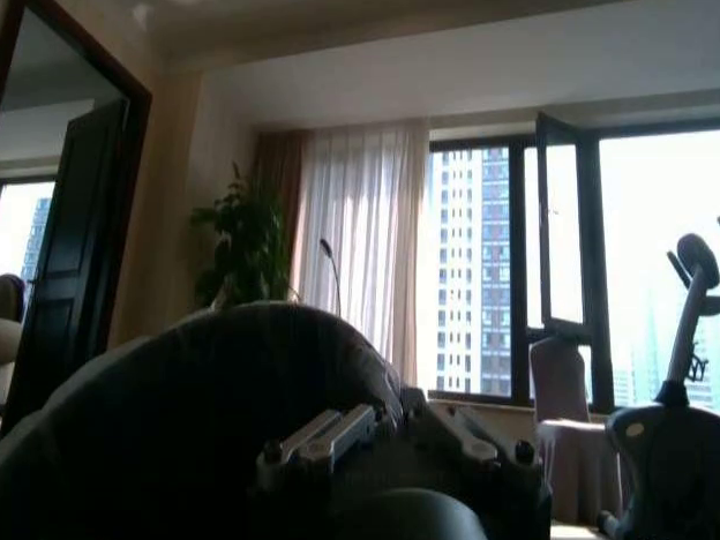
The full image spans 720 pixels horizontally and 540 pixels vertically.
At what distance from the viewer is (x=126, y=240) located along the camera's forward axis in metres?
2.74

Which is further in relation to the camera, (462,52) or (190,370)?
(462,52)

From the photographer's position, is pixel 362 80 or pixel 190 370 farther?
pixel 362 80

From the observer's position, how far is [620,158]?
317.6 cm

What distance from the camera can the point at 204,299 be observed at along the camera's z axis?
2.61m

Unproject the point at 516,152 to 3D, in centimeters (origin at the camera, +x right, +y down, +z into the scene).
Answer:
(142.5, -80.0, 339.6)

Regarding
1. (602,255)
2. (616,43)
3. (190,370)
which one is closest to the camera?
(190,370)

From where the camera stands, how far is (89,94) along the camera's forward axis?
2.98 metres

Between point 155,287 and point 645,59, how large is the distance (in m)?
3.66

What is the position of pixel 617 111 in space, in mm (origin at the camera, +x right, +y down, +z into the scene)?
(2154, -994, 3088)

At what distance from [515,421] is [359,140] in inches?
91.60

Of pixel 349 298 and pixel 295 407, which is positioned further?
pixel 349 298

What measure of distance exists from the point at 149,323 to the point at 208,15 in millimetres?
1751

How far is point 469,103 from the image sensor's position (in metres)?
3.17

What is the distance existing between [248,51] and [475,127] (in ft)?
6.53

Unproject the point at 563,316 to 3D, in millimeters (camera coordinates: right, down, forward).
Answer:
(1649, 284, 2992)

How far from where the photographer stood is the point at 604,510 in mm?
2064

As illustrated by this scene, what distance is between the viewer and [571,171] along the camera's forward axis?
322.8 centimetres

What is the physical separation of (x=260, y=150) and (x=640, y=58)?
3.19 meters

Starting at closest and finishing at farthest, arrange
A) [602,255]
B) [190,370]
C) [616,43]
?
[190,370] → [616,43] → [602,255]

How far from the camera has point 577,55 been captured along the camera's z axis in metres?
2.59

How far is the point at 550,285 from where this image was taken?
9.459 ft

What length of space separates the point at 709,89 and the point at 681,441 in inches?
87.16
